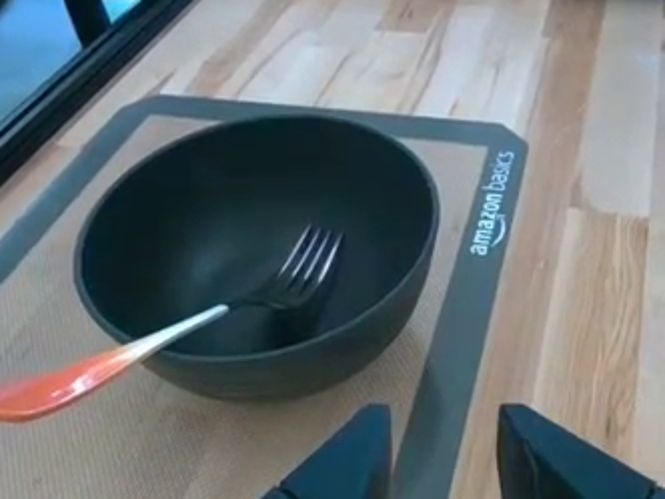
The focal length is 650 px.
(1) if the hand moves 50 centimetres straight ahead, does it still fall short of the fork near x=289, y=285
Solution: no
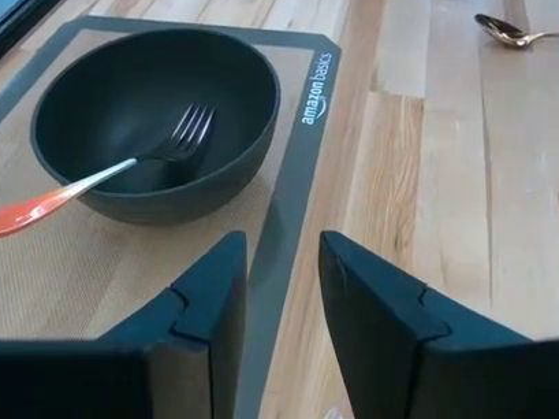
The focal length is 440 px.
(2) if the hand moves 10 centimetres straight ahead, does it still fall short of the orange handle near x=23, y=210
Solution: no
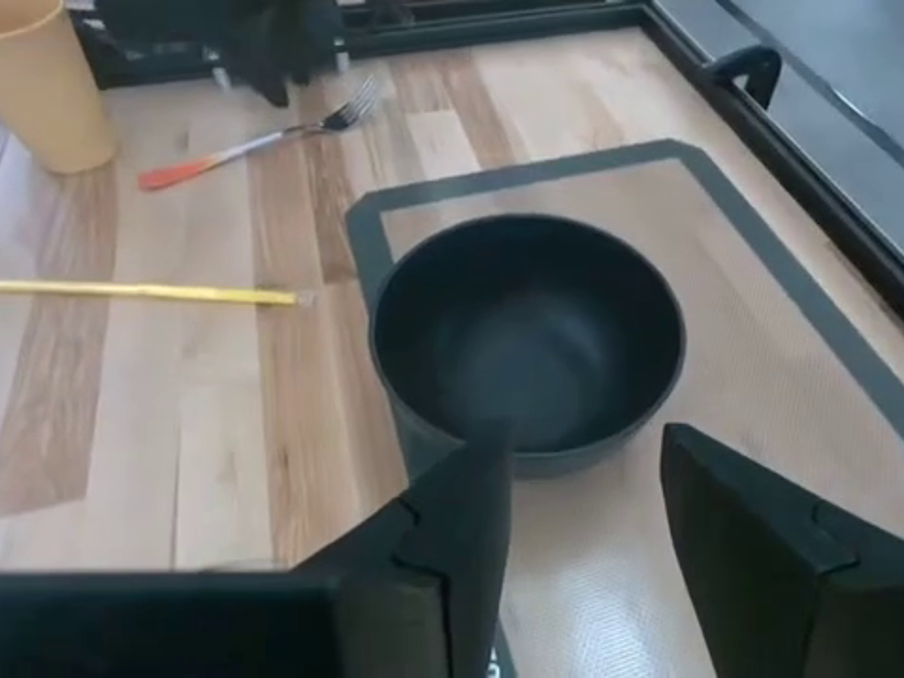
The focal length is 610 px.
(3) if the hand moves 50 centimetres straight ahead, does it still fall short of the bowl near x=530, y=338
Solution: no
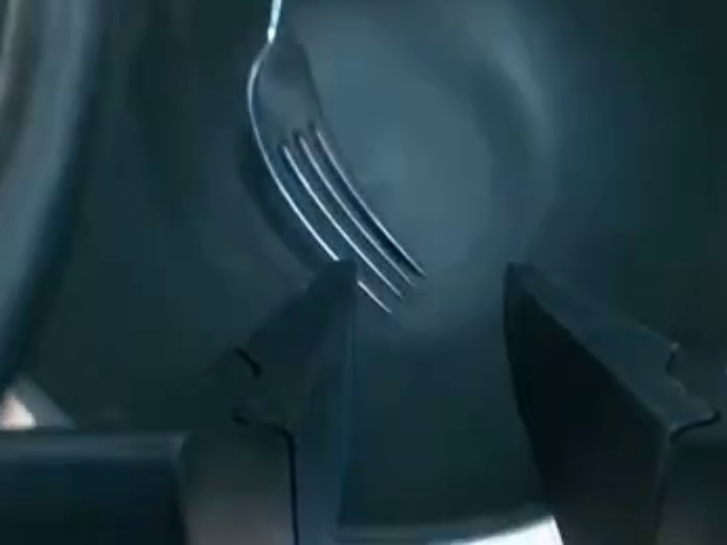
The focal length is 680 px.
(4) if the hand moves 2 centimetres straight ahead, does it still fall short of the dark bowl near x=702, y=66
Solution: yes
